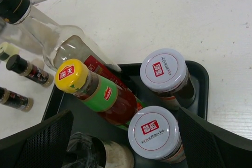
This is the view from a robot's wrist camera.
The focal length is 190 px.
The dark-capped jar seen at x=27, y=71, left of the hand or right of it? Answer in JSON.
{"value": "left"}

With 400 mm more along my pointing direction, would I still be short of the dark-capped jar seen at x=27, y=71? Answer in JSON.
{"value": false}

